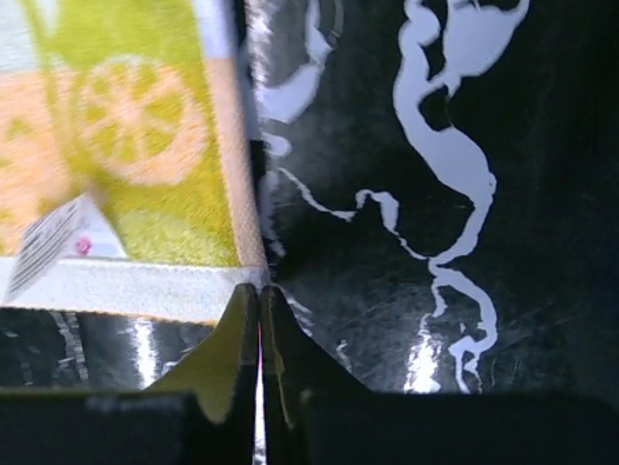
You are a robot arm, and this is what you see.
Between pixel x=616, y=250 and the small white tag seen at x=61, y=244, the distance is 15 cm.
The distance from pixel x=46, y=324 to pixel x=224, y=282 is 9 cm.
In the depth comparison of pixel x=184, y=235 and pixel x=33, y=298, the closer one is pixel x=184, y=235.
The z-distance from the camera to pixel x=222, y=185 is 14 cm.
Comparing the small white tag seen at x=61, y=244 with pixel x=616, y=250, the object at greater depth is the small white tag seen at x=61, y=244.
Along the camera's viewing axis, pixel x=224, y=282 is 16 cm out.
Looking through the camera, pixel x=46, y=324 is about 20 cm away.
